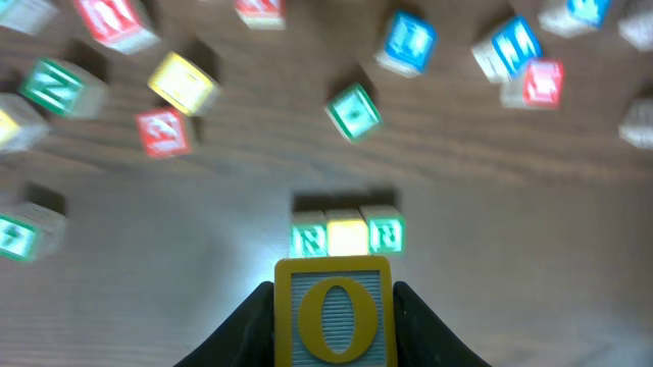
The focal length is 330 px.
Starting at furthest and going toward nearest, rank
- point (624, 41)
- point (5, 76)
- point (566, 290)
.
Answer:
point (566, 290), point (624, 41), point (5, 76)

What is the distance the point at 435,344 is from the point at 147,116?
0.776 ft

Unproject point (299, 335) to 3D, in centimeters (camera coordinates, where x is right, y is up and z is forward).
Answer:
(-0.7, -3.6, 7.9)

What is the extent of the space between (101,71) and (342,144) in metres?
0.193

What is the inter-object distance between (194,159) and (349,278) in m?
0.223

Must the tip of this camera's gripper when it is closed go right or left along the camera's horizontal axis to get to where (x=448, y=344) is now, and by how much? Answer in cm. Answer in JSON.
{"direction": "right", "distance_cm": 2.4}

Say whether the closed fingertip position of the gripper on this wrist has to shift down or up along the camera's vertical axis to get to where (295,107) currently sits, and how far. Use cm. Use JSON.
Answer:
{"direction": "up", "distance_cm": 9.6}

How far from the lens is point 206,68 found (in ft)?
0.841

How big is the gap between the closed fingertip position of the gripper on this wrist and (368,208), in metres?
0.196

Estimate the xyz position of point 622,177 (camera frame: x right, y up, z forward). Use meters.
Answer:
(0.279, 0.006, 0.311)

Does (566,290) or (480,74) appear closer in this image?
(480,74)

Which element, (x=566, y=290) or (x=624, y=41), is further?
(x=566, y=290)

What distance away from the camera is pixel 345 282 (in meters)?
0.082

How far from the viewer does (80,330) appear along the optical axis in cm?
28.9

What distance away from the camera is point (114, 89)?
0.253m

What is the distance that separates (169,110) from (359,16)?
0.160m

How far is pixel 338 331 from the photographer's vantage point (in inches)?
3.12

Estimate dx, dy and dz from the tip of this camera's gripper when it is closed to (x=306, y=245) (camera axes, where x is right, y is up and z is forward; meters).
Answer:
(-0.017, -0.014, 0.166)

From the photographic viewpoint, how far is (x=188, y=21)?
9.78 inches

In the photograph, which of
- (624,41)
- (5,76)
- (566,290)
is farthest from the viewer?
(566,290)

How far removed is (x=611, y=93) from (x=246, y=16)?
31.8 cm

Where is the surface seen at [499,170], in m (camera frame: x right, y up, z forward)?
(0.153, 0.012, 0.297)

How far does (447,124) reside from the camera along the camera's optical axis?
0.932 feet

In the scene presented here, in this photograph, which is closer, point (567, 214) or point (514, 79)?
point (514, 79)

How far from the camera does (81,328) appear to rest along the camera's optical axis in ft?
0.946

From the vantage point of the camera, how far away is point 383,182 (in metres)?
0.289

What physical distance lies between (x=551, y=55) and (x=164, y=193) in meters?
0.346
